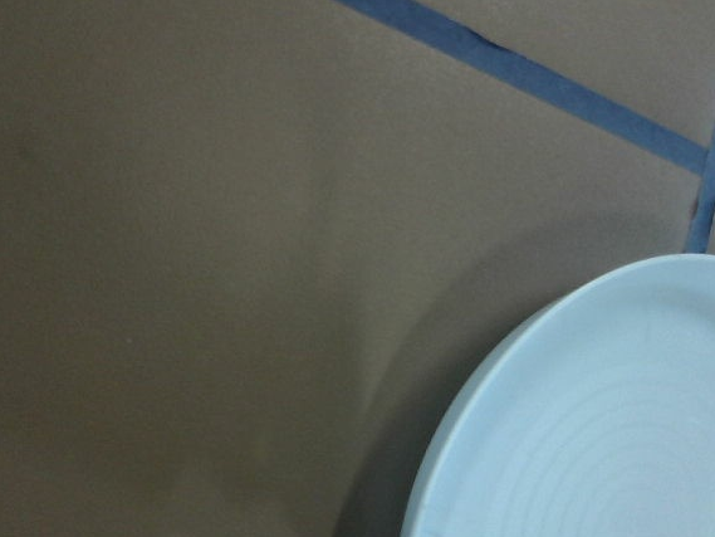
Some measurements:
Which of the point at (326,182) or the point at (27,269) is the shorter distance from the camera?
Answer:
The point at (27,269) is closest.
Checking: how far is the point at (486,213) from my camera right now?
Answer:
Around 0.171 metres.
Could you tell me how far apart the point at (172,149) and the point at (417,33) really are?
Answer:
roughly 0.073 metres
In the actual world, the point at (27,269) is how far from the point at (326,182)?
Answer:
About 0.073 metres apart.
does the point at (518,82) sit closer to the lens than the point at (8,512) does
Reply YES or NO.
Answer:
NO.
what depth is the point at (172,149) at
Answer:
Looks like 0.140 metres.
Roughly how far is the point at (486,213) from the point at (8,512) in the actual scene?
Answer:
Around 0.143 metres.
Depth reading at the point at (417,33)?
Answer:
0.161 metres from the camera.
